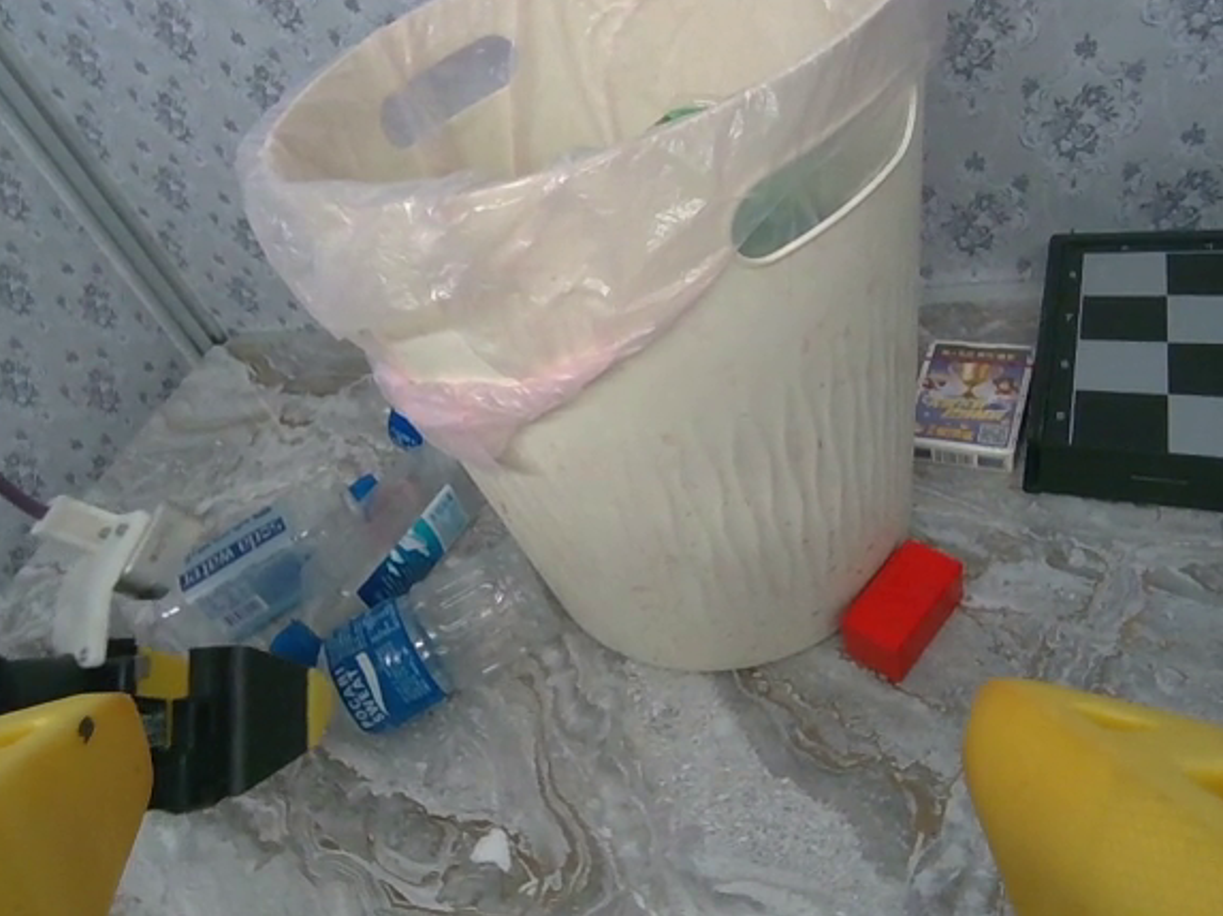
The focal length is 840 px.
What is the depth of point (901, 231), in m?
0.303
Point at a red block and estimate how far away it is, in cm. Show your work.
Location: (903, 607)
Edges: (860, 663), (944, 552)
Apparent size = sqrt((944 - 860)^2 + (663 - 552)^2) = 139 px
True size: about 6.8 cm
Distance from the camera = focal length * true size / apparent size = 840 * 6.8 / 139 = 41.1 cm
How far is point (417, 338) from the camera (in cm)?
27.8
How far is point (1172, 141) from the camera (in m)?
0.497
